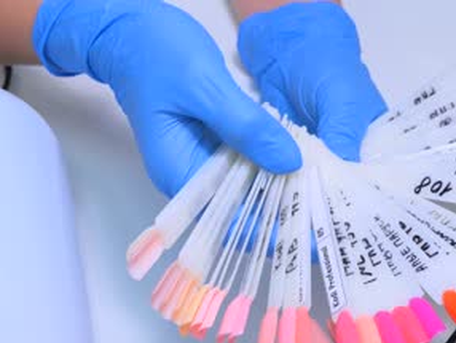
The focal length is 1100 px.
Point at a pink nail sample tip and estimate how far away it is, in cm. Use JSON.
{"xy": [144, 252], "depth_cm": 46.5}
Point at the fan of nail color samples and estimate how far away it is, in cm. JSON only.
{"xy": [377, 216], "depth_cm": 49.6}
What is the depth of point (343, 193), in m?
0.51
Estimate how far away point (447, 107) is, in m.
0.54
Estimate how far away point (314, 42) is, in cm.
59.6
